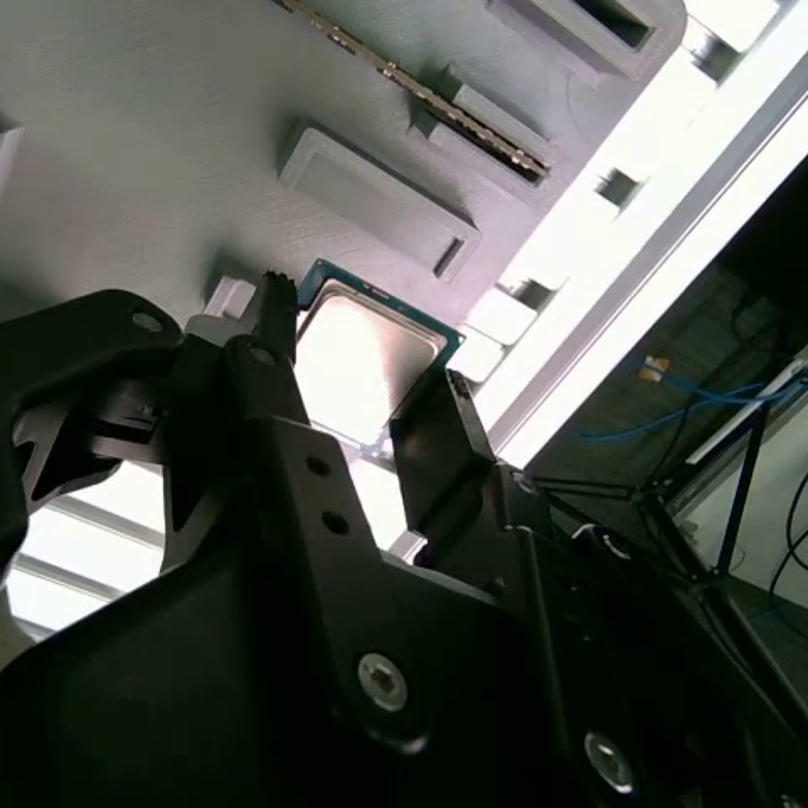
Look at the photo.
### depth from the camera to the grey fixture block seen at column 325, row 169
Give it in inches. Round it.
7

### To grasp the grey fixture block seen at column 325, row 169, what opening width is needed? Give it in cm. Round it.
2

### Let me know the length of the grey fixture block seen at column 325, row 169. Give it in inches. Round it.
2

